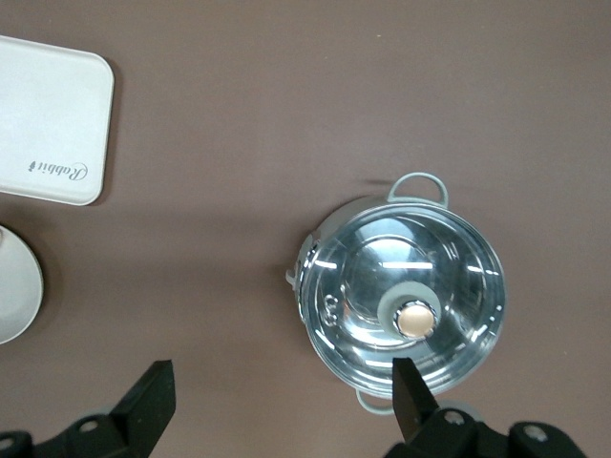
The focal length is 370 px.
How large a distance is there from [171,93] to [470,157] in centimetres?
45.1

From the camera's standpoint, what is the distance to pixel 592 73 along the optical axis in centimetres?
53.2

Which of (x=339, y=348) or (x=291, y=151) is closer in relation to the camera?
(x=339, y=348)

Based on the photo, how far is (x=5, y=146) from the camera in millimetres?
544

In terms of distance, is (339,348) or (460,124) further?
(460,124)

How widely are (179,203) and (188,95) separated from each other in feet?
0.521

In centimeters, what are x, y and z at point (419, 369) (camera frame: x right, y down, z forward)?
(14.6, 18.2, 48.1)

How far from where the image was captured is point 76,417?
1.975 ft

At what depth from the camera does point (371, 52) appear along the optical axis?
0.529m

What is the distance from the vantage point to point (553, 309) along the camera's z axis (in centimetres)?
57.8

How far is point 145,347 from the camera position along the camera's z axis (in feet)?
1.927

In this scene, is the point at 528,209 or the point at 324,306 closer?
the point at 324,306

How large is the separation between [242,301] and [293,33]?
15.90 inches

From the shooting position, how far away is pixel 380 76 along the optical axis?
1.750ft

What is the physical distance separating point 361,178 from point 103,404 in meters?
0.552

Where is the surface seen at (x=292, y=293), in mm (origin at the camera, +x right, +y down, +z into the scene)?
(-24, 98, 576)

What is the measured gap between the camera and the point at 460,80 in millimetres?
534

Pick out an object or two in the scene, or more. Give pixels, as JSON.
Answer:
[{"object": "glass lid", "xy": [401, 305]}]
